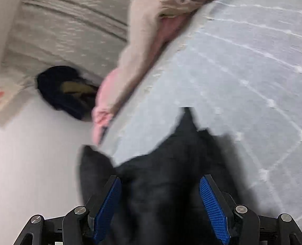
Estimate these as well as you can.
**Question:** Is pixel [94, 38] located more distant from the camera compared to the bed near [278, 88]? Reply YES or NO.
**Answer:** YES

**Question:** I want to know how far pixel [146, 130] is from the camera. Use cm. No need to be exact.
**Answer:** About 52 cm.

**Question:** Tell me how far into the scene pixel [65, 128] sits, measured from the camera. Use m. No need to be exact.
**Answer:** Maybe 1.93 m.

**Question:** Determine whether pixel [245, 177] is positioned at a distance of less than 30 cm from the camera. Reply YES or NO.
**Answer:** YES

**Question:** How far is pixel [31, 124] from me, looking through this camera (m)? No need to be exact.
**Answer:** Pixel [31, 124] sits about 1.64 m away.

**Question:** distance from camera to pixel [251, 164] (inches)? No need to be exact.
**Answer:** Depth: 7 in.

